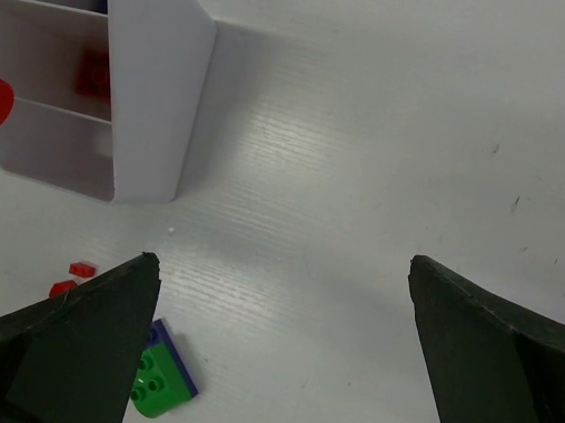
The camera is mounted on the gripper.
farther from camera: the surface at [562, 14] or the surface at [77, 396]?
Looking at the surface at [562, 14] and the surface at [77, 396], the one further back is the surface at [562, 14].

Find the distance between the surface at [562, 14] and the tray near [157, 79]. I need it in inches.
The distance of the surface at [562, 14] from the tray near [157, 79] is about 10.0 inches.

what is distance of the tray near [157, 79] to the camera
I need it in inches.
The image puts the tray near [157, 79] at a depth of 10.4 inches.

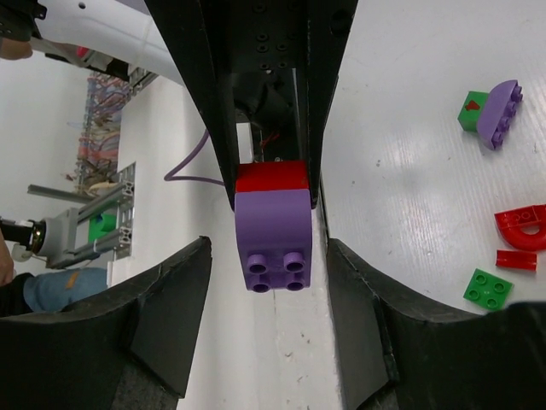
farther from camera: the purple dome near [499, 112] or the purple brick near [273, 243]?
Looking at the purple dome near [499, 112] and the purple brick near [273, 243], the one further back is the purple dome.

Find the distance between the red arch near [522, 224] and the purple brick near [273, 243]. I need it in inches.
The distance of the red arch near [522, 224] from the purple brick near [273, 243] is about 11.1 inches.

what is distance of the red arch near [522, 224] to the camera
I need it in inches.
The image puts the red arch near [522, 224] at a depth of 12.1 inches.

